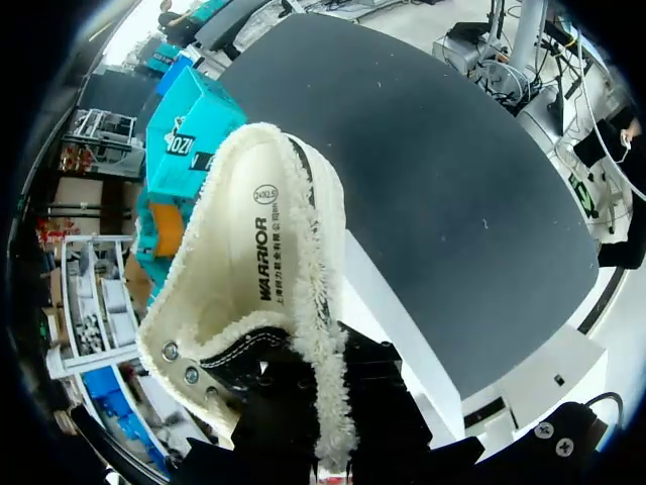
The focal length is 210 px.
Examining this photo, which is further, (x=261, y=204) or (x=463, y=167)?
(x=463, y=167)

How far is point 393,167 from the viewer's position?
31.7cm

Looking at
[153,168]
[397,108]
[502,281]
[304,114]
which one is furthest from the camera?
[153,168]

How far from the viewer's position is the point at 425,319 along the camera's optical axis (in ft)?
0.976

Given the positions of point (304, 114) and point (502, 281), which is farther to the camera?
point (304, 114)

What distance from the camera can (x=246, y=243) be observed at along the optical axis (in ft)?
0.375

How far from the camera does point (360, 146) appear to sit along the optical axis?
1.103 ft

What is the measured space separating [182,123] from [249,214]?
42.7cm

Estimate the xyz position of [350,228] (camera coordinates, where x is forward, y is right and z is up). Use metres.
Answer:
(0.345, 0.035, 0.032)

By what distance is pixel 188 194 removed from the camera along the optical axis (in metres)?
0.502

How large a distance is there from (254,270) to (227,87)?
725mm

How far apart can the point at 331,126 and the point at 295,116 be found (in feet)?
0.320

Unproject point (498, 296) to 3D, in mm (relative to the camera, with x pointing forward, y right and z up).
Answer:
(250, 264, -75)

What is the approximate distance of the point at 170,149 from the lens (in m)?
0.349

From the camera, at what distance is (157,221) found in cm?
122.1

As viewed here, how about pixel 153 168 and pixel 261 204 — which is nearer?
pixel 261 204

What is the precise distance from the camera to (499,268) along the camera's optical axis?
251 millimetres

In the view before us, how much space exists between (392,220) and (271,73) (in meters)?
0.517

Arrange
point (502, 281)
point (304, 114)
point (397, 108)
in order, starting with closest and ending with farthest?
point (502, 281) < point (397, 108) < point (304, 114)

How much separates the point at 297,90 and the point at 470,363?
0.648m

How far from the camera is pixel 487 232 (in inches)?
10.23

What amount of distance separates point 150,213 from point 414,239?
5.776ft

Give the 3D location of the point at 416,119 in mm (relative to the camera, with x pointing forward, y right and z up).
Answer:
(296, 150, 220)
